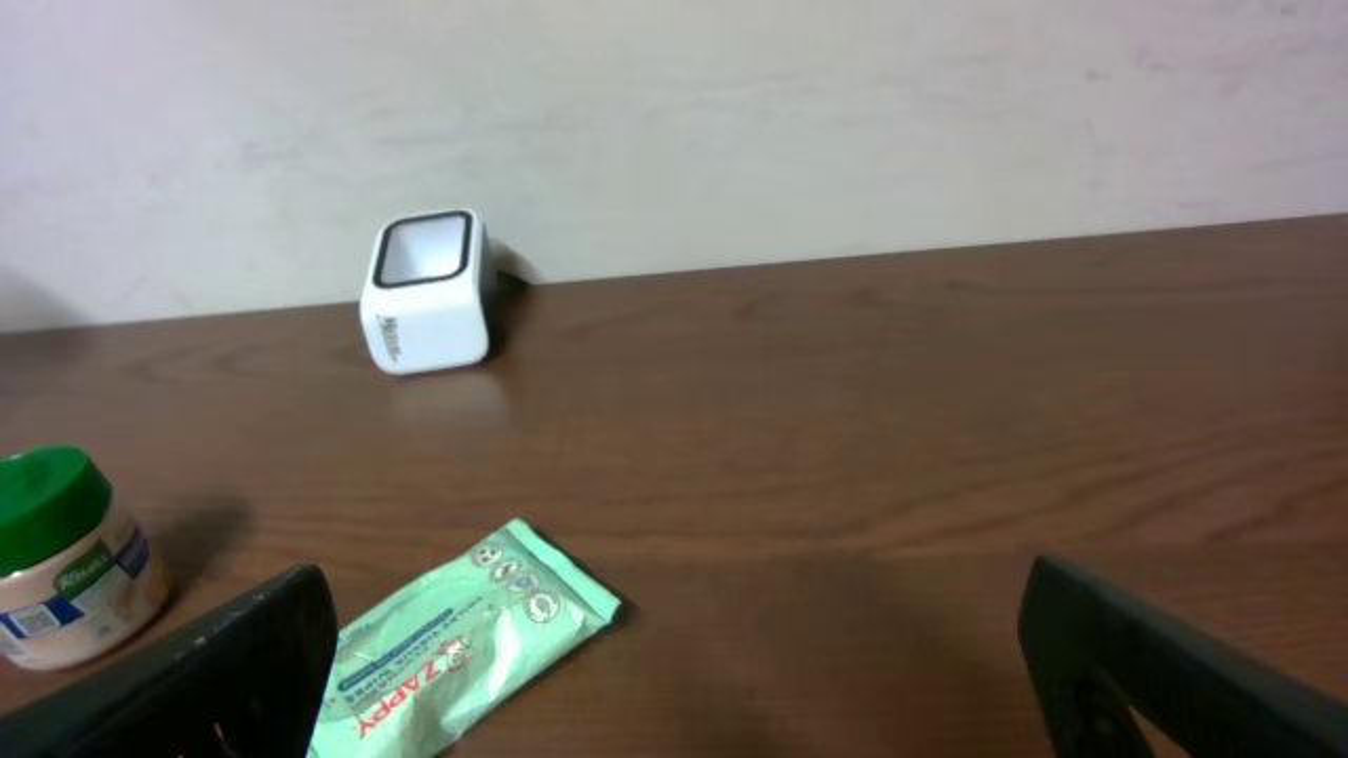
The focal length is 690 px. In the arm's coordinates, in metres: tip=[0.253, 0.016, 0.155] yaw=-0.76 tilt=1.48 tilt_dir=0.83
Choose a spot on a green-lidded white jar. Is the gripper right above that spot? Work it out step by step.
Green-lidded white jar: pixel (81, 567)
Spot straight below the gripper: below the picture
Gap right in the picture: about -0.274 m
Gap up in the picture: about 0.145 m
Picture right, in the arm's axes = (cos(yaw), sin(yaw)) = (cos(-0.76), sin(-0.76)) = (0.725, -0.689)
Picture up, in the arm's axes = (-sin(yaw), cos(yaw)) = (0.689, 0.725)
Move = gap right * picture right + gap up * picture up = -0.274 * (0.725, -0.689) + 0.145 * (0.689, 0.725) = (-0.099, 0.294) m
Target = tip + move = (0.253, 0.016) + (-0.099, 0.294) = (0.154, 0.310) m
Distance to move = sqrt((-0.099)^2 + 0.294^2) = 0.310 m
Lined up (within 0.02 m)? 0.310 >= 0.02, so no
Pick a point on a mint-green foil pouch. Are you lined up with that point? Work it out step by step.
Mint-green foil pouch: pixel (474, 628)
Spot straight below the gripper: below the picture
Gap right in the picture: about -0.099 m
Gap up in the picture: about 0.121 m
Picture right, in the arm's axes = (cos(yaw), sin(yaw)) = (cos(-0.76), sin(-0.76)) = (0.725, -0.689)
Picture up, in the arm's axes = (-sin(yaw), cos(yaw)) = (0.689, 0.725)
Move = gap right * picture right + gap up * picture up = -0.099 * (0.725, -0.689) + 0.121 * (0.689, 0.725) = (0.012, 0.156) m
Target = tip + move = (0.253, 0.016) + (0.012, 0.156) = (0.265, 0.172) m
Distance to move = sqrt(0.012^2 + 0.156^2) = 0.156 m
Lined up (within 0.02 m)? 0.156 >= 0.02, so no
